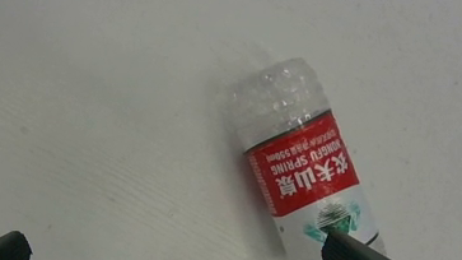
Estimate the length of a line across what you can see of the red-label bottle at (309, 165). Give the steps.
True span: about 6.0 cm
Endpoints: (259, 187), (347, 150)
Span in the image = sqrt((347 - 259)^2 + (187 - 150)^2) = 95 px
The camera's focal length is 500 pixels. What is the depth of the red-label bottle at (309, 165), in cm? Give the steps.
Depth = focal length * true span / span in the image = 500 * 6.0 / 95 = 31.6 cm
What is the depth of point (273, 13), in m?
0.368
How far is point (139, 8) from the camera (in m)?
0.333
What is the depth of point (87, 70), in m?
0.319
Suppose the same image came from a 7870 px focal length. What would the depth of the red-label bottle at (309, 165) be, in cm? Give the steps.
Depth = focal length * true span / span in the image = 7870 * 6.0 / 95 = 497.1 cm
